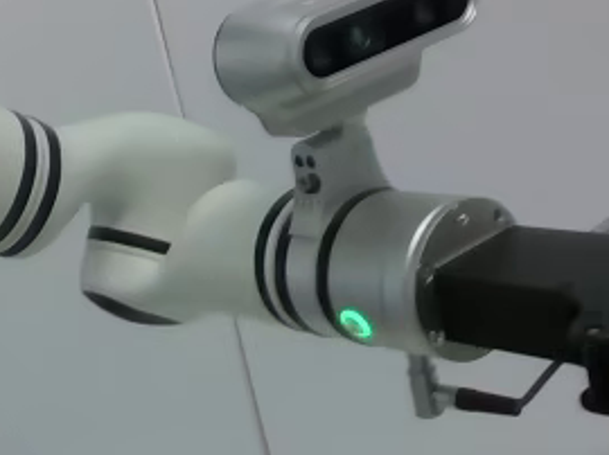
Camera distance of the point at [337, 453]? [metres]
0.88

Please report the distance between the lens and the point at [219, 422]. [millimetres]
866

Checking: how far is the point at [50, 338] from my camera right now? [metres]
0.85

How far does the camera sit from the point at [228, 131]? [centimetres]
86

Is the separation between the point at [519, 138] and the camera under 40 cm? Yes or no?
No.

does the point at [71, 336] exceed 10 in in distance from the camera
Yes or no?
Yes.

